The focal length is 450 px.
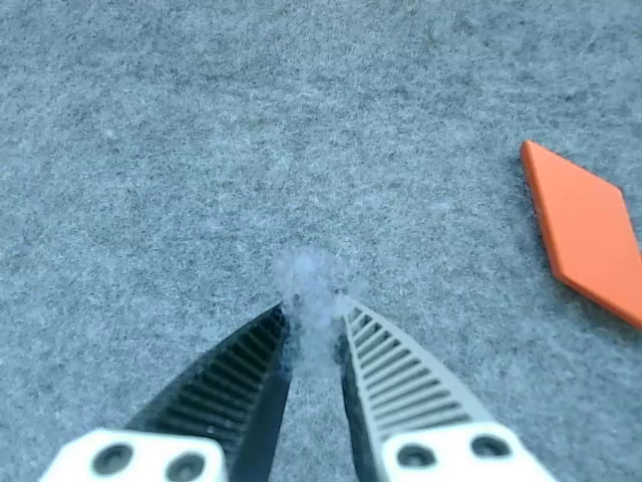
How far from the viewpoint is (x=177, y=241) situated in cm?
18.5

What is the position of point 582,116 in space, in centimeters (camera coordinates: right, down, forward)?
(9.5, -4.5, 16.5)

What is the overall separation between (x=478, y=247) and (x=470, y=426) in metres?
0.10

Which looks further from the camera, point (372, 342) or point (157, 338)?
point (157, 338)

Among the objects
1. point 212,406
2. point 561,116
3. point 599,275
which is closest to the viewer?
point 212,406

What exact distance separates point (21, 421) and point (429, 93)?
0.21m

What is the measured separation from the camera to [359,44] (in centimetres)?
18.7

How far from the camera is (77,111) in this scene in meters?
0.21

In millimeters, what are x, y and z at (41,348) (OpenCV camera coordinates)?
(-114, 44, 185)

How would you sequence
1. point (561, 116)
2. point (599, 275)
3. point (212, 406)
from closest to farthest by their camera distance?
point (212, 406) → point (599, 275) → point (561, 116)

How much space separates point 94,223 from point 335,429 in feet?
0.43

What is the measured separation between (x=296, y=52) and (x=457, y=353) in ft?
0.45

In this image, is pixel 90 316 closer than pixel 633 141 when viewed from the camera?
No

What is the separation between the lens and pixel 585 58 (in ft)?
0.55

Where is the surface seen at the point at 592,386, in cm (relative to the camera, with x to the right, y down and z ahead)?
(8.8, 4.7, 14.7)

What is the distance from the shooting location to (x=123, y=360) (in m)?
0.18

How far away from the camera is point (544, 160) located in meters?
0.15

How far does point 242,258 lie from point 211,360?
81 millimetres

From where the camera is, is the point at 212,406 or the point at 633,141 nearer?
the point at 212,406

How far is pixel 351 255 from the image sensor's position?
0.556 ft

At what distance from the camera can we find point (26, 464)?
176mm

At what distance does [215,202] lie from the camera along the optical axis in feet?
0.61

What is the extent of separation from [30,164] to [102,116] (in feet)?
0.13
